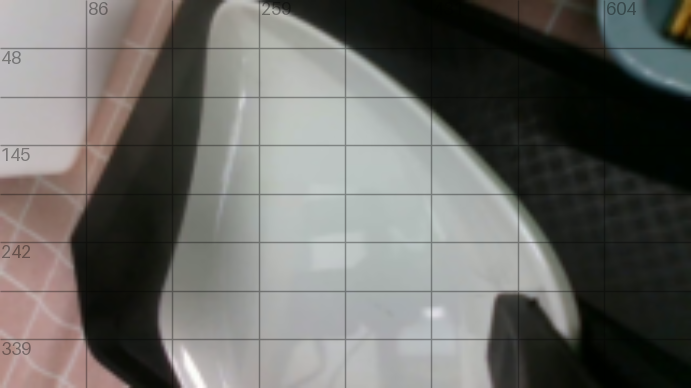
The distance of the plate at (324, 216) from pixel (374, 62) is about 9 cm.
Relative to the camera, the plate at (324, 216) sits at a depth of 27 cm.
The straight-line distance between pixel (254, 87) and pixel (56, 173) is 17 cm.
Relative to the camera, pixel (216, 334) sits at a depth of 30 cm.
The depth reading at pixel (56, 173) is 35 cm.
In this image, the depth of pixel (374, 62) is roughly 28 cm.
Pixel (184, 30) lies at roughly 29 cm from the camera.
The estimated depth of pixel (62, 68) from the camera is 30 cm.
